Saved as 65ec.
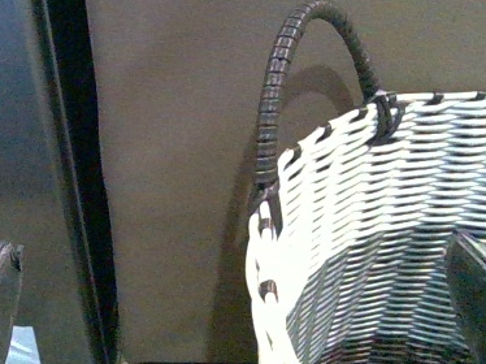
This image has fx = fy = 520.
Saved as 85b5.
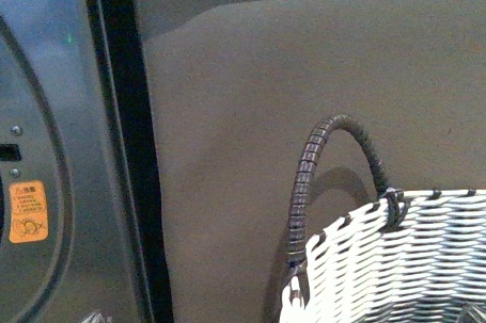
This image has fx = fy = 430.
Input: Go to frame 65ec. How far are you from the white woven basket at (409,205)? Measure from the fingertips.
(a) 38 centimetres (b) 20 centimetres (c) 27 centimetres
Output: (c) 27 centimetres
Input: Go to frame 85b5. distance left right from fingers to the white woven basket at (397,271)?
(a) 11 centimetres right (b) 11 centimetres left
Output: (a) 11 centimetres right
